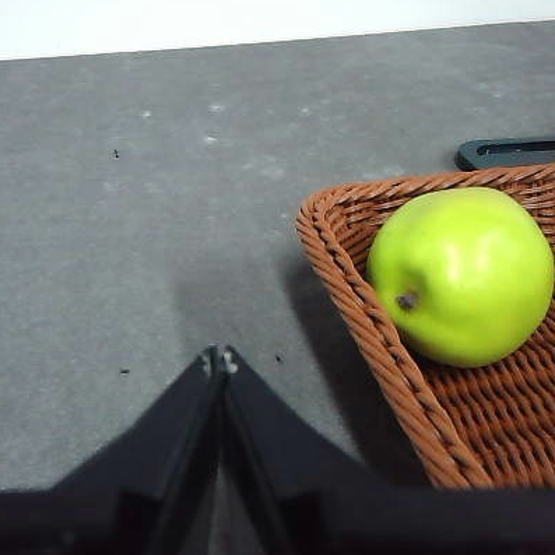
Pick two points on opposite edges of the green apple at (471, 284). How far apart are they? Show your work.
True size ≈ 7.1 cm
Edge pixels: (422, 196), (509, 352)
Size in pixels = √((509 − 422)² + (352 − 196)²) = 179 px
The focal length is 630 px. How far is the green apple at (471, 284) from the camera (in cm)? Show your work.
Depth = focal length × true size / size in pixels = 630 × 7.1 / 179 = 25.0 cm
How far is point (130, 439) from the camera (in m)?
0.092
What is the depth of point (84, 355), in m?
0.308
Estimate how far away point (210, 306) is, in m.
0.336
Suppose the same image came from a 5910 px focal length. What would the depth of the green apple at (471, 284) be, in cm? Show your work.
Depth = focal length × true size / size in pixels = 5910 × 7.1 / 179 = 234.4 cm
